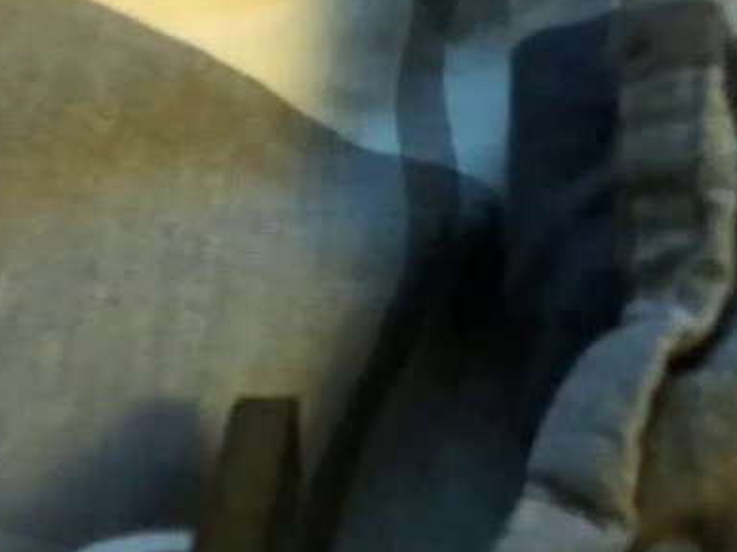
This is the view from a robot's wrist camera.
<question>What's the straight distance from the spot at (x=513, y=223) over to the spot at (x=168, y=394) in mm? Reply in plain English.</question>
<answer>My estimate is 49 millimetres.</answer>
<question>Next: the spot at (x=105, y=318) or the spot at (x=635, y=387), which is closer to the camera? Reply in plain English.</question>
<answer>The closer one is the spot at (x=635, y=387).</answer>
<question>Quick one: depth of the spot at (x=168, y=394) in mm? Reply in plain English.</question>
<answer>It's about 172 millimetres away.</answer>
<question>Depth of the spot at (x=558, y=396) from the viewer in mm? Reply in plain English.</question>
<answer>Roughly 154 millimetres from the viewpoint.</answer>
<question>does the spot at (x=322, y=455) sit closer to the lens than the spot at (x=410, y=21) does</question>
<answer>yes</answer>
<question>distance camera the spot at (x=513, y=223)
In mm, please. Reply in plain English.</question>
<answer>The spot at (x=513, y=223) sits about 181 millimetres away.</answer>
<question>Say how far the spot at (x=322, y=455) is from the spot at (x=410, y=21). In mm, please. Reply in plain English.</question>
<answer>Estimated: 74 millimetres.</answer>
